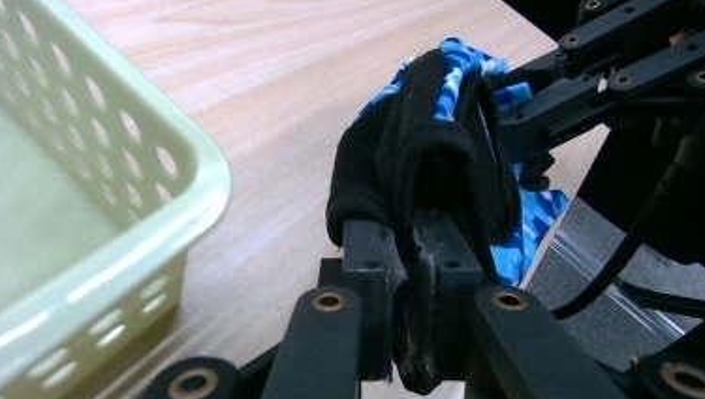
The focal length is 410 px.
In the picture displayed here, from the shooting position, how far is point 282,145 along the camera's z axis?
0.735 feet

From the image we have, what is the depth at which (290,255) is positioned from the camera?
188mm

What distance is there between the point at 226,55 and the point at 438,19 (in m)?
0.222

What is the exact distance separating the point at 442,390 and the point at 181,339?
4.35 inches

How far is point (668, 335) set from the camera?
1.302m

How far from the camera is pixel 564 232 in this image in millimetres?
1438

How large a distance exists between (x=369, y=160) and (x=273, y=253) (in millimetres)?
98

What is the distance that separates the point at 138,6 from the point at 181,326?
19.8 cm

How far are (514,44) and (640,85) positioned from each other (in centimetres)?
31.1

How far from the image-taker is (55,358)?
10.6 cm

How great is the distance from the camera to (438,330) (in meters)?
0.076

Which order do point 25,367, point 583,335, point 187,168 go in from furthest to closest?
point 583,335 > point 187,168 > point 25,367

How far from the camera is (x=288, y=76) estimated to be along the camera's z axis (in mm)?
259

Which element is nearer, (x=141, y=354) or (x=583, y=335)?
(x=141, y=354)

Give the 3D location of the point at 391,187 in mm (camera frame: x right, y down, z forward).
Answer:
(9, -3, 93)

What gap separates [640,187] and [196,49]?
1.543 metres

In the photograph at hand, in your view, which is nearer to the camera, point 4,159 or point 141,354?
point 141,354

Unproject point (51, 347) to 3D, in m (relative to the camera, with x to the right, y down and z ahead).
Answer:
(-0.051, 0.025, 0.069)

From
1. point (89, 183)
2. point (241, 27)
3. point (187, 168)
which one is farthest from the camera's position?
point (241, 27)

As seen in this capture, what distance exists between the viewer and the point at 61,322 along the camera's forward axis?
71 mm

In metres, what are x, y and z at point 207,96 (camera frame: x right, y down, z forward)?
(-0.079, -0.056, 0.225)

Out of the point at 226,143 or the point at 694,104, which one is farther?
the point at 226,143

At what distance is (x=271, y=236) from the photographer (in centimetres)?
19.0
